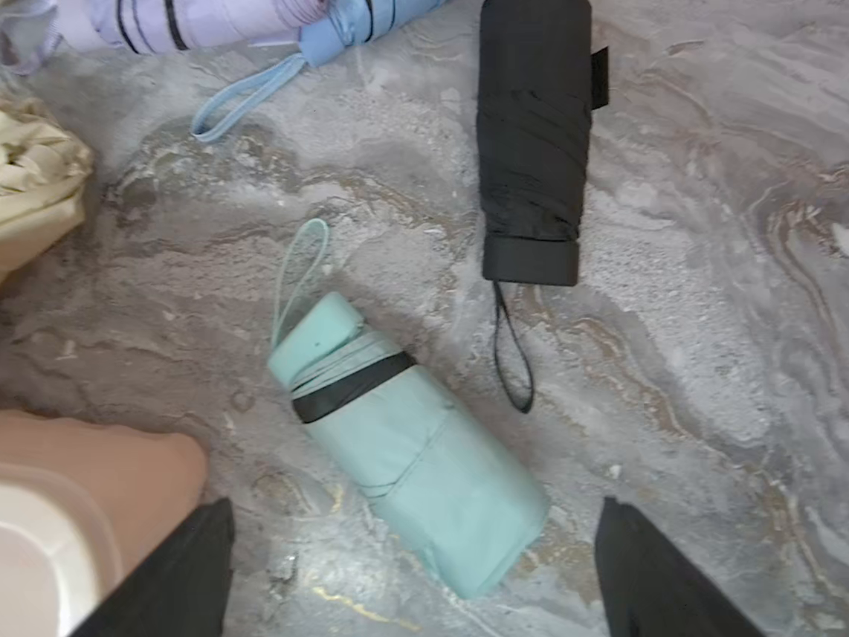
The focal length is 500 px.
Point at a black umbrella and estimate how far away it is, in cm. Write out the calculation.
Location: (544, 74)
Endpoints: (480, 196), (583, 199)
Apparent span = √((583 - 480)² + (199 - 196)²) = 103 px
Physical span ≈ 5.7 cm
Distance from the camera = focal length · physical span / apparent span = 500 · 5.7 / 103 = 27.7 cm
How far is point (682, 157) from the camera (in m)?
0.304
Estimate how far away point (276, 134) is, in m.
0.305
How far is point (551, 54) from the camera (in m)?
0.273
